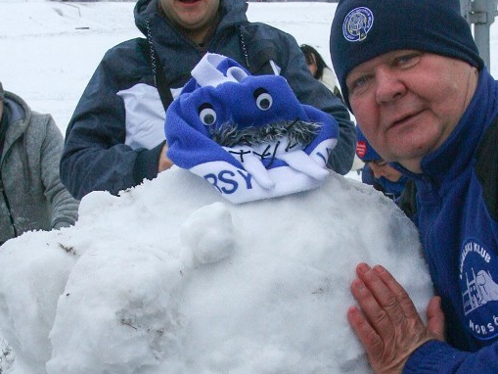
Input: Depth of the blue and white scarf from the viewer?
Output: Approximately 1.80 meters
